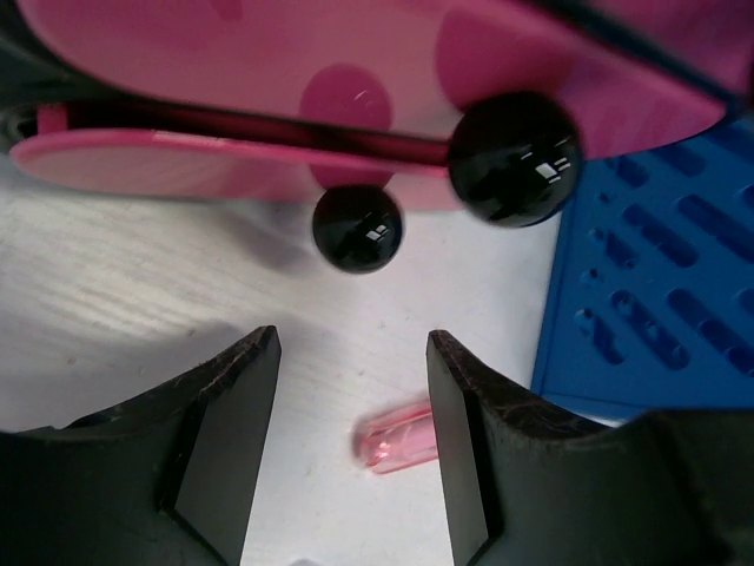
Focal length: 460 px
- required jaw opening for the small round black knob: 0.028 meters.
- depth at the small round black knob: 0.139 meters.
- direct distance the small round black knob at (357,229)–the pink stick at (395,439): 0.097 meters.
